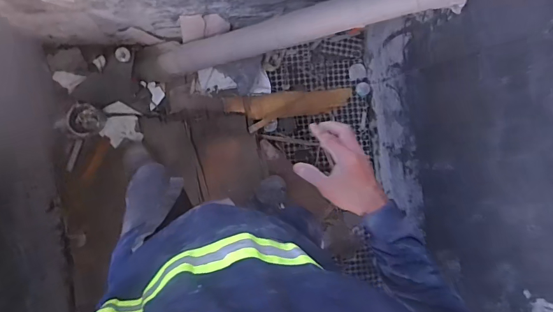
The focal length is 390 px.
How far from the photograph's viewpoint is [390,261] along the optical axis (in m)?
0.527

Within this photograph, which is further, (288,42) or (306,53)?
(306,53)

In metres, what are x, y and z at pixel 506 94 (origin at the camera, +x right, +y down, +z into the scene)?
(0.500, -0.134, 0.865)

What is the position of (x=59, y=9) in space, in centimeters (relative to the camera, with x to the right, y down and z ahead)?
(-60.6, -40.8, 108.0)

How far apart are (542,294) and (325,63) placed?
1.057 metres

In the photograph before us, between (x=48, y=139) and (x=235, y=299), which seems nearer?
(x=235, y=299)

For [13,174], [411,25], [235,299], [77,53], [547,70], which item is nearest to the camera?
[235,299]

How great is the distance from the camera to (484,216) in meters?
0.997

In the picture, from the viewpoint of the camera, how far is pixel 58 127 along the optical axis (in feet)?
4.392

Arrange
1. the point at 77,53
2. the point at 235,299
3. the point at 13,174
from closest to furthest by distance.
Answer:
the point at 235,299, the point at 13,174, the point at 77,53

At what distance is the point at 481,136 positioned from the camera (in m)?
0.950

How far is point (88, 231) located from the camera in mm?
1404

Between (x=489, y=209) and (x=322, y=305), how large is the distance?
0.816m

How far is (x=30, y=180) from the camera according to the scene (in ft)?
3.803

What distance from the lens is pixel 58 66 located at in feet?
4.434

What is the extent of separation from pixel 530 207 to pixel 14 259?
125.7 centimetres

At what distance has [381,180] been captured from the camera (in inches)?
62.09

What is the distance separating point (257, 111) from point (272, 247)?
3.761ft

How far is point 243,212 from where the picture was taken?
20.96 inches

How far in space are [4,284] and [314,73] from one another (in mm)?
1219

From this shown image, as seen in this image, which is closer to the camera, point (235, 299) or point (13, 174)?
point (235, 299)

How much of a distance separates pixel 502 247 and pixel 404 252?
57.7 centimetres

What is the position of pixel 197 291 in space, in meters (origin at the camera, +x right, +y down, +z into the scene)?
(-0.065, 0.110, 0.321)
